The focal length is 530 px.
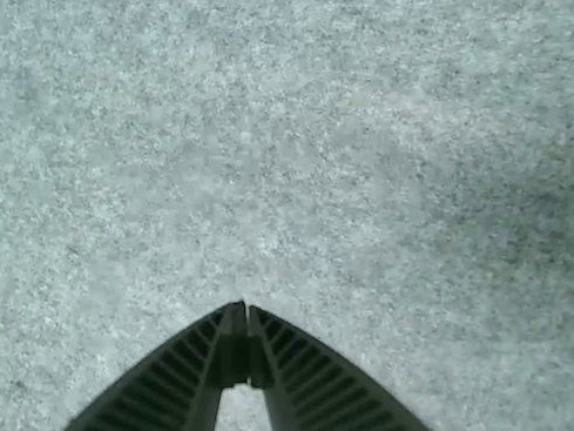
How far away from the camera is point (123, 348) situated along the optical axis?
277 millimetres

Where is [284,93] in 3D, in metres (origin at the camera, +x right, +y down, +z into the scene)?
(-0.001, -0.061, 0.265)

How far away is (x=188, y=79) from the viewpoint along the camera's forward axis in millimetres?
279

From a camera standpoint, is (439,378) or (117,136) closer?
(439,378)

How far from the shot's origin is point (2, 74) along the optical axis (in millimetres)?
308

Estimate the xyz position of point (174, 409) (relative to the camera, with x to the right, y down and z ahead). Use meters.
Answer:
(-0.020, 0.035, 0.095)

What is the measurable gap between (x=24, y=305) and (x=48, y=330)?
21 millimetres

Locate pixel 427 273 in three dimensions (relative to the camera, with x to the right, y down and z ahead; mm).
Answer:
(64, 26, 242)

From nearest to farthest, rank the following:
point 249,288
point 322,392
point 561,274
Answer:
point 322,392
point 561,274
point 249,288

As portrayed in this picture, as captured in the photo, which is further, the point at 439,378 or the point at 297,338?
the point at 439,378

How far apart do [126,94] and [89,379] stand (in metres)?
0.154

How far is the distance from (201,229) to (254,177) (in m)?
0.038

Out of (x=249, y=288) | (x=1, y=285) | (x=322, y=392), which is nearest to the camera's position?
(x=322, y=392)

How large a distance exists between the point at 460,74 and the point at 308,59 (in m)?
0.072

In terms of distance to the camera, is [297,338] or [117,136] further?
[117,136]

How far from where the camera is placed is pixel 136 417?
0.091 meters

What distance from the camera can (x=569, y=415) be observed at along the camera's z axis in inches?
8.78

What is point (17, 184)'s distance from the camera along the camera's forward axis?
0.985 feet

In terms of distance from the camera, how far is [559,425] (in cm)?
22.4

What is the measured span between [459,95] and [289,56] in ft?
0.276

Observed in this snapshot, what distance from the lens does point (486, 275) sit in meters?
0.236

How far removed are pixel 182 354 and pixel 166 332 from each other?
16.6 centimetres

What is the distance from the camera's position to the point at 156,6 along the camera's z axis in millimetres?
287
